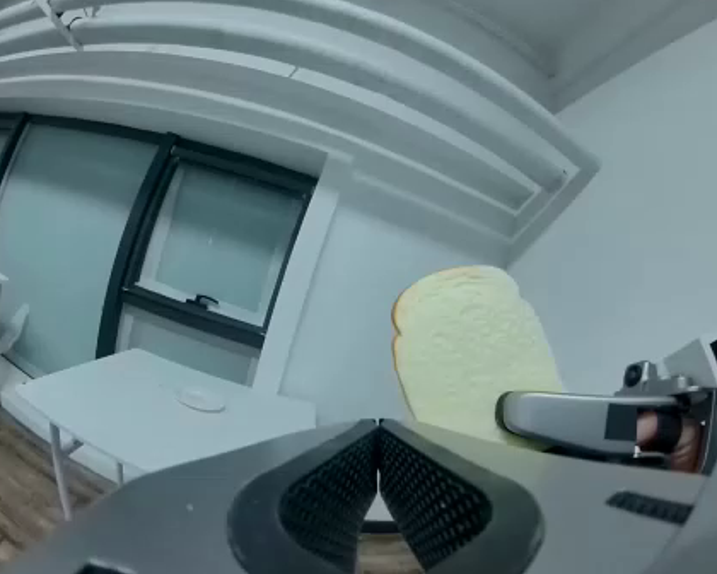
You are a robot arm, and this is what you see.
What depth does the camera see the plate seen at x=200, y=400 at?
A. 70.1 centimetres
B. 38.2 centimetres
A.
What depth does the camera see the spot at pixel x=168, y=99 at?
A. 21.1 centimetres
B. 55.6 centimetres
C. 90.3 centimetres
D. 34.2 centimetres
C.
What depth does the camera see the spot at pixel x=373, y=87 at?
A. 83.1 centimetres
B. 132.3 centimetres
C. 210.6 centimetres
A.
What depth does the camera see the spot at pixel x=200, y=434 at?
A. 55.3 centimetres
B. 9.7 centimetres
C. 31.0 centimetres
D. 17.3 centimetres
A.
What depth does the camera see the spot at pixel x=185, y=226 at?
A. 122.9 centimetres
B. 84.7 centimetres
A.
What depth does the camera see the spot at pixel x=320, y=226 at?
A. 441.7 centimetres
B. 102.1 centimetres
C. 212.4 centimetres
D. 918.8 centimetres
B.
